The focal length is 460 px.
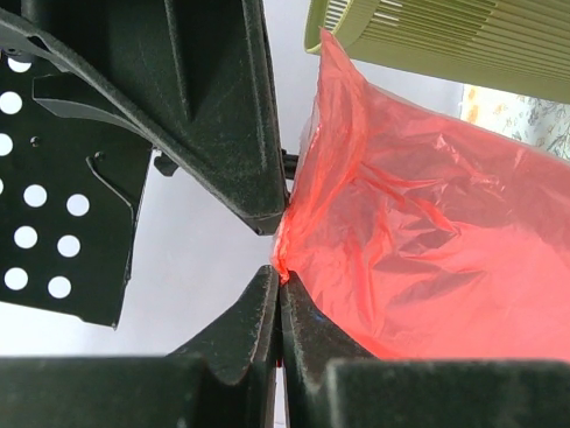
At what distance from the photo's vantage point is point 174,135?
0.425 feet

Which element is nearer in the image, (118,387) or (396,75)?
(118,387)

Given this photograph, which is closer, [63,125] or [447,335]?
[447,335]

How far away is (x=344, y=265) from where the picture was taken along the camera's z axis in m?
0.159

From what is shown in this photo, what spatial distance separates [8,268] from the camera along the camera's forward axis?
456 millimetres

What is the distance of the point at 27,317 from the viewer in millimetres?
603

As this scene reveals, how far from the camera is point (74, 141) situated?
18.20 inches

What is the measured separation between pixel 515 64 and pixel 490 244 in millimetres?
264

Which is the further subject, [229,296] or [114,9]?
[229,296]

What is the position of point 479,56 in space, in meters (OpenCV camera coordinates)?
(0.160, -0.129, 0.374)

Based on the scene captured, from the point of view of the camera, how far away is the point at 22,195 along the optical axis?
1.503 feet

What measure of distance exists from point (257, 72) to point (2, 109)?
0.433 meters

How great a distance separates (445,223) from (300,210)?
7.0 cm

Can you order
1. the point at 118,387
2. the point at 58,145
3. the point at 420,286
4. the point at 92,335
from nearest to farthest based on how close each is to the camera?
1. the point at 118,387
2. the point at 420,286
3. the point at 58,145
4. the point at 92,335

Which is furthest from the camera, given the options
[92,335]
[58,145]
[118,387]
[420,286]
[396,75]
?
[396,75]

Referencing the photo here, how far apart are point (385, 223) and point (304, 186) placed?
4.3 centimetres

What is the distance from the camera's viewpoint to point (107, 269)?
45.5 cm

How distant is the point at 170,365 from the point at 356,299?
0.133 meters

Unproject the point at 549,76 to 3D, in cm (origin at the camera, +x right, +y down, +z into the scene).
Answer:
(23.0, -11.9, 39.5)

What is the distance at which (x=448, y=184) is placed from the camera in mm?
177

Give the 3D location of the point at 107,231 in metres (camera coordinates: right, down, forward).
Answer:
(-0.177, 0.018, 0.457)

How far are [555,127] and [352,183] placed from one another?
0.470 m

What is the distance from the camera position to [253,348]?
0.081 metres
